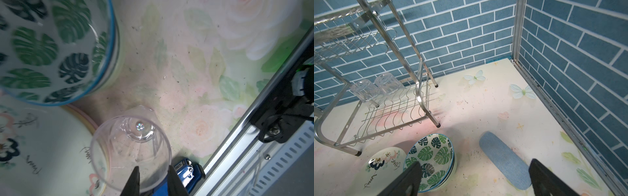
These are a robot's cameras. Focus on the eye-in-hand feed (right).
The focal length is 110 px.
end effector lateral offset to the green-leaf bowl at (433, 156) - Left: 11.3 cm.
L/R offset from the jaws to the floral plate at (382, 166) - Left: 28.4 cm.
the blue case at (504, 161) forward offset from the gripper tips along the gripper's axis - 13.7 cm.
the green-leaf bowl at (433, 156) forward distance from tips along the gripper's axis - 15.7 cm.
